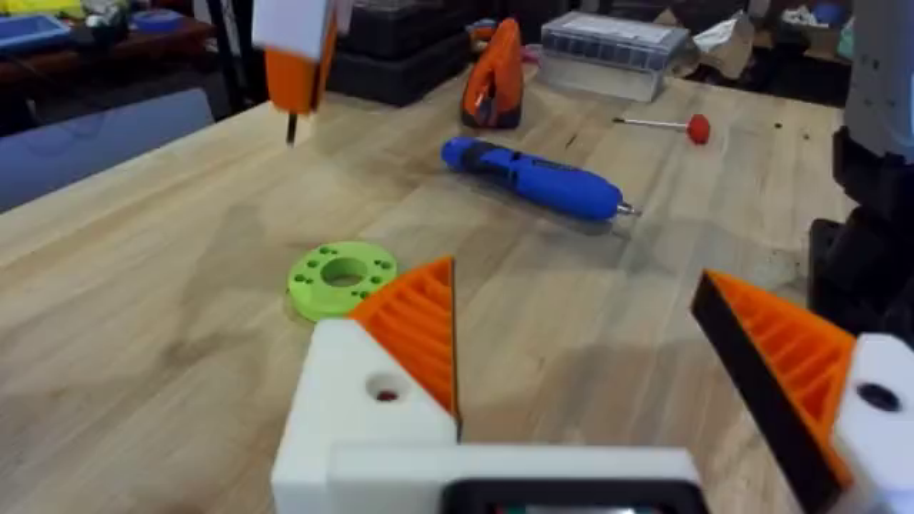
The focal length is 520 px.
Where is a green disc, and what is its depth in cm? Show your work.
Position in the image: (347, 269)
Edge pixels: (295, 307), (376, 246)
Size in the image = sqrt((376 - 295)**2 + (307 - 246)**2) = 101 px
True size ~ 8.7 cm
Distance from the camera = focal length * true size / size in the image = 520 * 8.7 / 101 = 44.8 cm
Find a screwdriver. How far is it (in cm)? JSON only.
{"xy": [696, 127], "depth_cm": 67.7}
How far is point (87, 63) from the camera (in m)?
1.241
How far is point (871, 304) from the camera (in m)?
0.409
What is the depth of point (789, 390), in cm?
16.4
